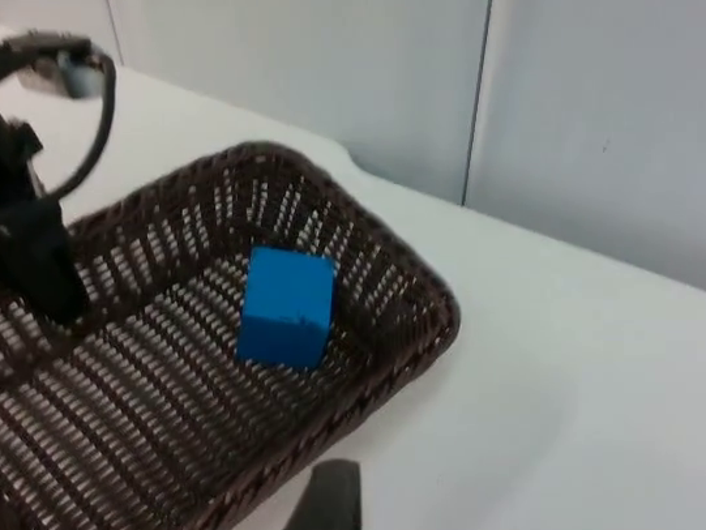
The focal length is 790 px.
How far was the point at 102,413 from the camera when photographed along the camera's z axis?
0.532 m

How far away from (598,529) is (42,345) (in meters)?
0.386

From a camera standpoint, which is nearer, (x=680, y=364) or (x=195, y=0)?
(x=680, y=364)

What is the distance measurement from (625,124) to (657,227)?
0.097 m

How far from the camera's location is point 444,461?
1.715 feet

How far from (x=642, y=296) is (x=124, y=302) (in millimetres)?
399

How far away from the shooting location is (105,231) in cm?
54.4

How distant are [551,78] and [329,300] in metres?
0.244

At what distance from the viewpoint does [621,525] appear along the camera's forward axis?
49.2 cm

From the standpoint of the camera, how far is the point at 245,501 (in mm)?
428

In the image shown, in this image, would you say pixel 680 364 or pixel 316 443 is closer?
pixel 316 443

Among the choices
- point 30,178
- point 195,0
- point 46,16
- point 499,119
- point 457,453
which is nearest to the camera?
point 30,178

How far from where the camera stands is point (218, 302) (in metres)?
0.605

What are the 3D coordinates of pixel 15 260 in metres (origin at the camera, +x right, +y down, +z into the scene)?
(-0.167, -0.002, 0.396)

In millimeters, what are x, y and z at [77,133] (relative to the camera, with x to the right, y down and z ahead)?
(-266, -126, 779)

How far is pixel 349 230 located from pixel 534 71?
189 mm

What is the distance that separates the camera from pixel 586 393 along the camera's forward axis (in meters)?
0.564

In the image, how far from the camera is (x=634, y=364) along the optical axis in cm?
58.3

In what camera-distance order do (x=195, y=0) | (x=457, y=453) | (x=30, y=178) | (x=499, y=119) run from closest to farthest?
(x=30, y=178) → (x=457, y=453) → (x=499, y=119) → (x=195, y=0)

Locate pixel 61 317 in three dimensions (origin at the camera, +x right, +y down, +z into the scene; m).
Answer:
(-0.161, 0.029, 0.441)

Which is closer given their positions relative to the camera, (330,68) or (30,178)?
(30,178)

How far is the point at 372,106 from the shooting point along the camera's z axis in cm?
71.8

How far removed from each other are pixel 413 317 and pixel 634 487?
0.589ft
